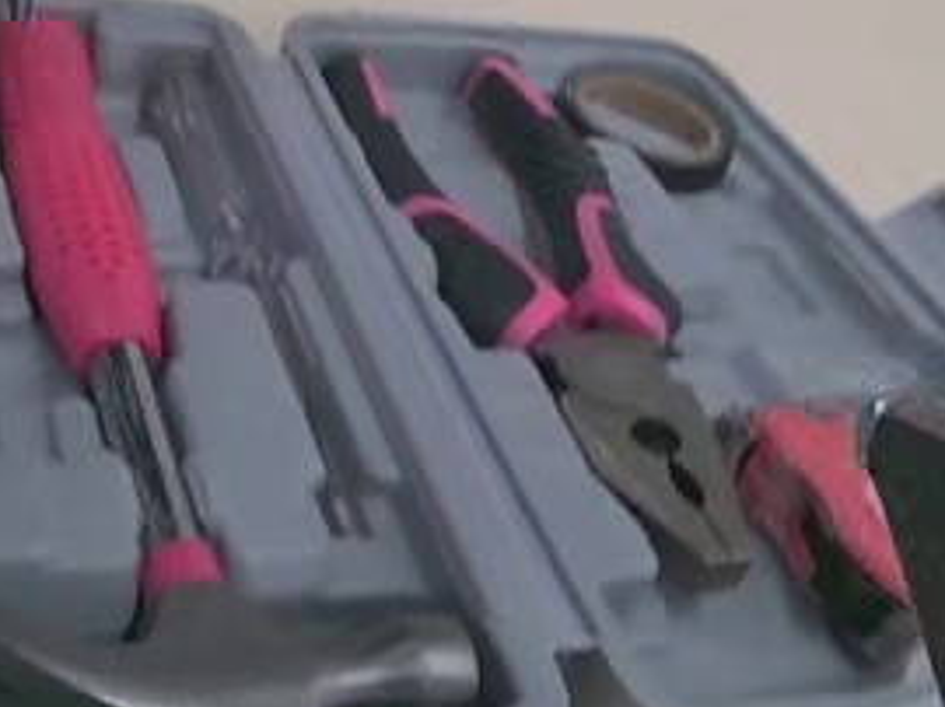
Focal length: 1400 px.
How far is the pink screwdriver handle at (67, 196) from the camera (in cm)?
25.0
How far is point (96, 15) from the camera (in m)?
0.296
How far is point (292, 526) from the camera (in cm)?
19.7
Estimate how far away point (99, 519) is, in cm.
19.2
